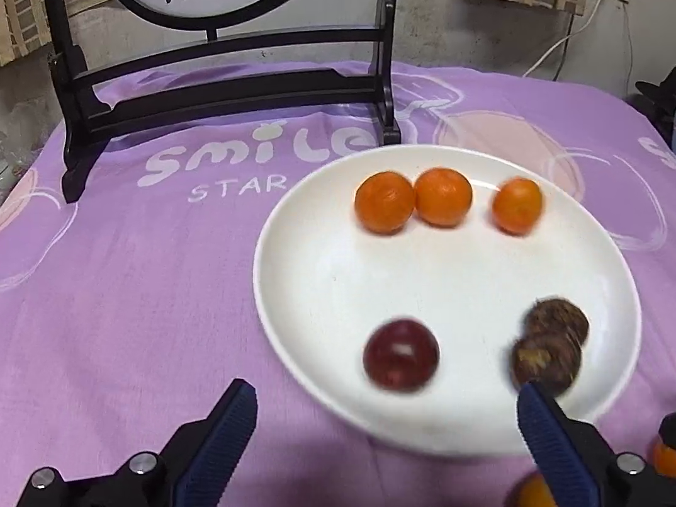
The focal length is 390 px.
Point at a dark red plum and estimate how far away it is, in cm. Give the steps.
Location: (401, 354)
Edge pixels: (365, 348), (438, 362)
Apparent size = √((438 - 365)² + (362 - 348)²) = 74 px
True size ≈ 3.7 cm
Depth = focal length × true size / apparent size = 390 × 3.7 / 74 = 19.5 cm
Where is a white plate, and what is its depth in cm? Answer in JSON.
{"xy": [391, 273], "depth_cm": 26.1}
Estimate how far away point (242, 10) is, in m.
0.266
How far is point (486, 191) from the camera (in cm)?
31.6
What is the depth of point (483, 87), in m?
0.450
